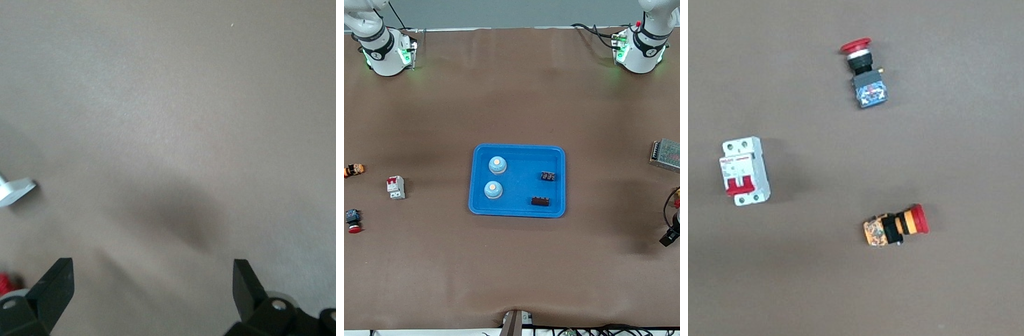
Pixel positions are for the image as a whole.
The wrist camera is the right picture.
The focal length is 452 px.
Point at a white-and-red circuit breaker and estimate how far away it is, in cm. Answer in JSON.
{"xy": [744, 171], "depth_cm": 50.5}
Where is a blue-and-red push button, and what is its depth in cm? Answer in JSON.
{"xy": [865, 76], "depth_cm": 52.7}
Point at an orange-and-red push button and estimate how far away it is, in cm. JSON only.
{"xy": [895, 227], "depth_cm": 55.6}
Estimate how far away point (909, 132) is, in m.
0.565
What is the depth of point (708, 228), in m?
0.582
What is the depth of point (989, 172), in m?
0.573
